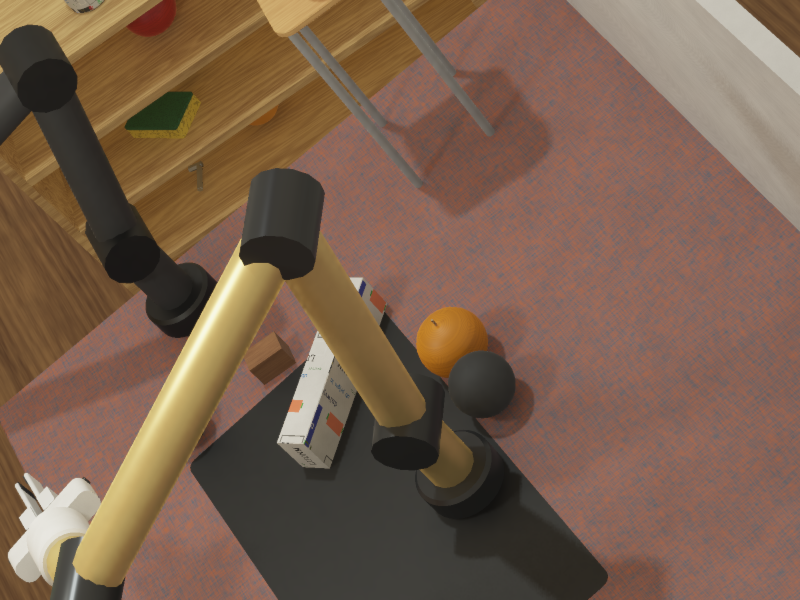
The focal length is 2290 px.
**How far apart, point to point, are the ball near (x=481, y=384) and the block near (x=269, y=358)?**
roughly 0.30m

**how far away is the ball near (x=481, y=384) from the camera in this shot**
roughly 2.22m

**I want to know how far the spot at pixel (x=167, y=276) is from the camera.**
roughly 2.50m

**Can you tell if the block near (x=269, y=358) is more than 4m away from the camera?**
no

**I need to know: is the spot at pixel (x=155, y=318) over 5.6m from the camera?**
no

